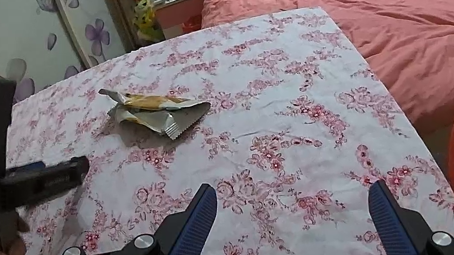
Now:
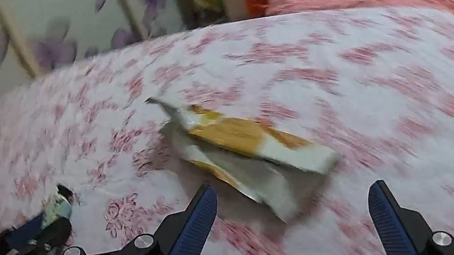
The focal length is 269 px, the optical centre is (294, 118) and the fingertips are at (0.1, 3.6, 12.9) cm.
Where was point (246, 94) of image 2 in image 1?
[161, 84]
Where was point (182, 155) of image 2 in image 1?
[121, 120]
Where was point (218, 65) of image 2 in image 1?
[146, 71]
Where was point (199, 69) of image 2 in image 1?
[133, 76]
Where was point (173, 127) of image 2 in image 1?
[116, 108]
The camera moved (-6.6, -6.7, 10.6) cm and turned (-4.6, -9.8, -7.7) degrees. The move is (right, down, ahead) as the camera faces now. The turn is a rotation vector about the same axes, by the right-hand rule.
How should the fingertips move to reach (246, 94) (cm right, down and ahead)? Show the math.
Match in image 1: (161, 84)
Lens distortion: too large to triangulate
Estimated depth ≈ 22.9 cm
Right of the camera = (x - centre x) × depth / focal length = (246 - 294) × 22.9 / 269 = -4.1 cm
Down from the camera = (y - centre y) × depth / focal length = (94 - 118) × 22.9 / 269 = -2.0 cm
From the fingertips = (right, down, depth) - fingertips = (-4.1, -2.0, 22.9) - (0.1, 3.6, 12.9) = (-4.2, -5.6, 10.0) cm
Would closing now pinch that exact spot? no
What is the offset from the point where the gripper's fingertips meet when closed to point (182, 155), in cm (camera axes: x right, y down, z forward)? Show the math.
Match in image 1: (121, 120)
Lens distortion: too large to triangulate
Estimated depth ≈ 17.4 cm
Right of the camera ≈ -7.7 cm
Down from the camera ≈ 2.6 cm
From the fingertips = (right, down, depth) - fingertips = (-7.7, 2.6, 17.4) - (0.1, 3.6, 12.9) = (-7.8, -1.0, 4.5) cm
Would closing now pinch that exact spot? no
